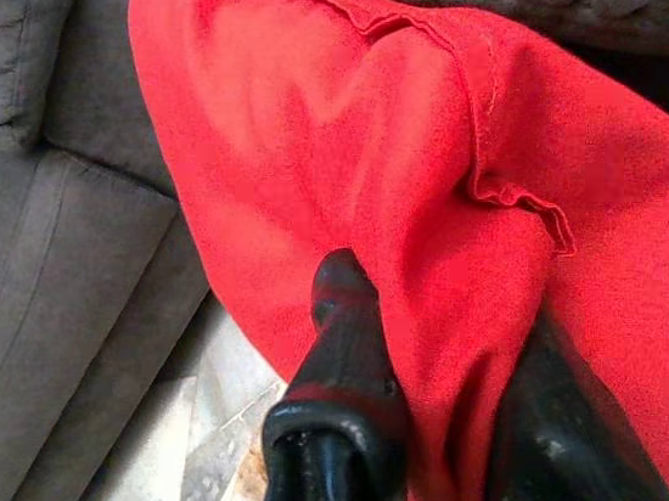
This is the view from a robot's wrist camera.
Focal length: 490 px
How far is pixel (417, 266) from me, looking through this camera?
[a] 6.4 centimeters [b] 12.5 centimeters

[a]

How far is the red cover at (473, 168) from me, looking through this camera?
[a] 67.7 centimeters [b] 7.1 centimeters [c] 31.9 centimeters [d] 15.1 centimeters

[b]

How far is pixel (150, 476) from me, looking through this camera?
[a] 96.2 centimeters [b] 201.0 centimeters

[a]

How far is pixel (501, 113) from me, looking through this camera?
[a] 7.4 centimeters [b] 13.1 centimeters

[a]

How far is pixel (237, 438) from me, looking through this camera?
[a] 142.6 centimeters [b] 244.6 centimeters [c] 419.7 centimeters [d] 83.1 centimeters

[d]

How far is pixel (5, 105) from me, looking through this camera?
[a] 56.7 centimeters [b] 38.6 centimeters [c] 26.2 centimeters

[a]

